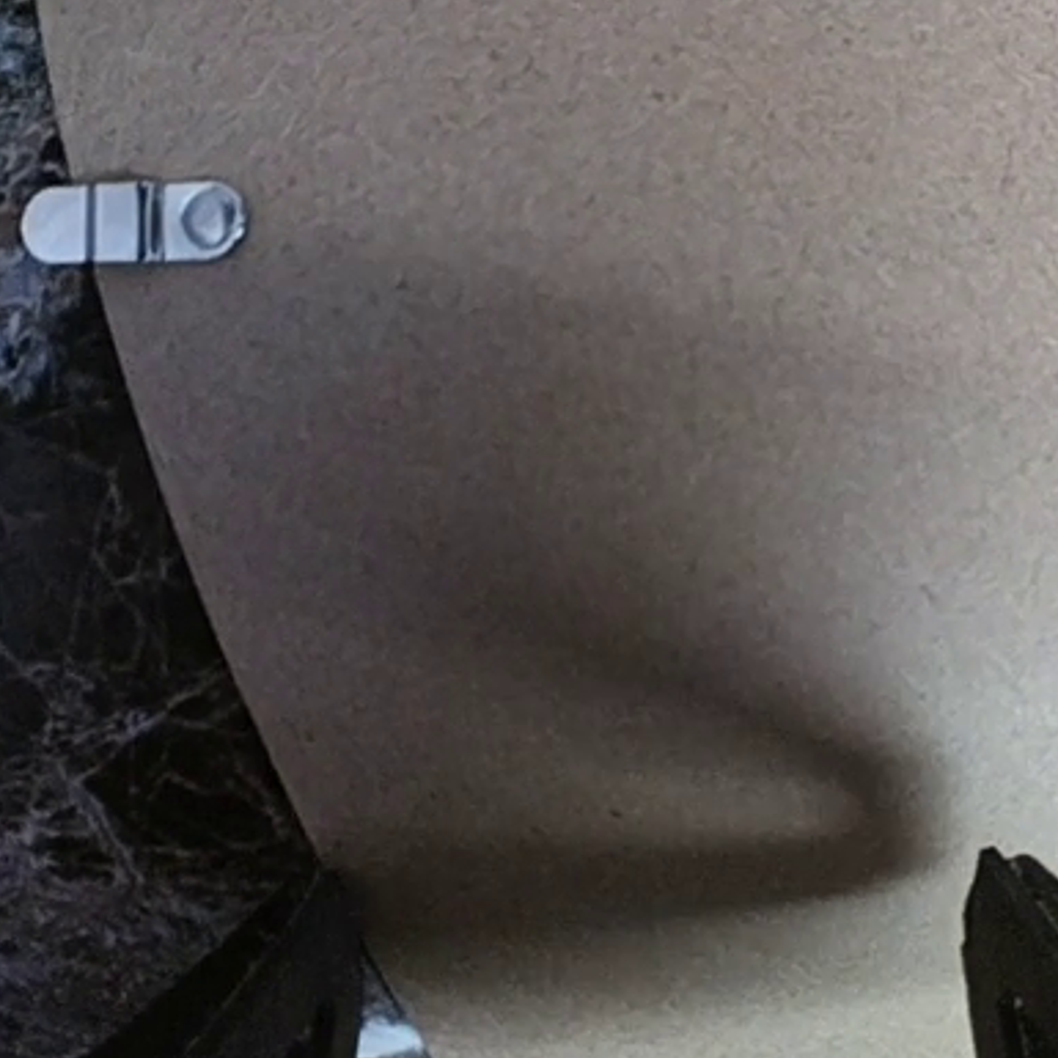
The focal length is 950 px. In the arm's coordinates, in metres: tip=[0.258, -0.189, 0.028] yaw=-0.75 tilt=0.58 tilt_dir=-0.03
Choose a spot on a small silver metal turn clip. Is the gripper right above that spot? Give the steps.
Small silver metal turn clip: at (122, 223)
Going straight down, the gripper lands at: (628, 881)
Error right in the picture ~ -0.050 m
Error up in the picture ~ 0.075 m
Picture right, in the arm's axes = (cos(yaw), sin(yaw)) = (cos(-0.75), sin(-0.75)) = (0.732, -0.682)
Picture up, in the arm's axes = (-sin(yaw), cos(yaw)) = (0.682, 0.732)
Move = error right * picture right + error up * picture up = -0.050 * (0.732, -0.682) + 0.075 * (0.682, 0.732) = (0.015, 0.089) m
New position = tip + move = (0.258, -0.189) + (0.015, 0.089) = (0.273, -0.100) m
Length of the move = sqrt(0.015**2 + 0.089**2) = 0.090 m
Lined up (within 0.02 m)? 0.090 >= 0.02, so no
